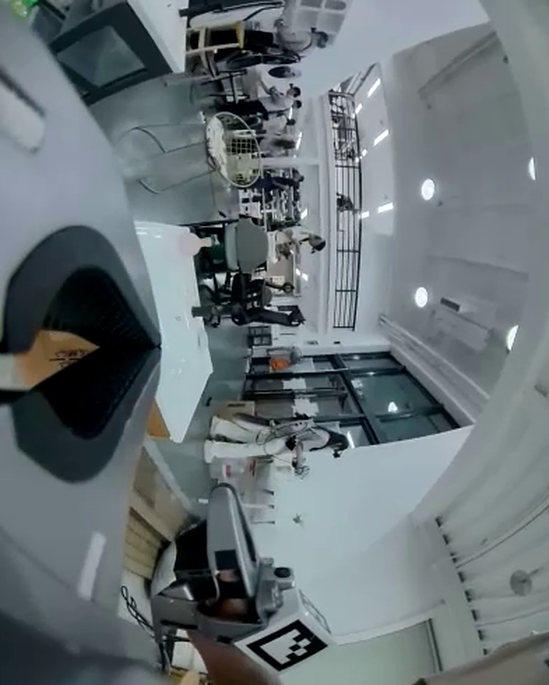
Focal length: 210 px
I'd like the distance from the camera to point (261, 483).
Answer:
2.16 m
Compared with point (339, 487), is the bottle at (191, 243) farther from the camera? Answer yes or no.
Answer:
no
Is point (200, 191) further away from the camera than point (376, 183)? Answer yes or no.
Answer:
no
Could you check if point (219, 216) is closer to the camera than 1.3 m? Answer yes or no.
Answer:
no
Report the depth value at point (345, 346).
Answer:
6.07 m
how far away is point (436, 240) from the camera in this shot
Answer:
4.58 m
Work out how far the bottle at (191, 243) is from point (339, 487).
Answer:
3.04 m
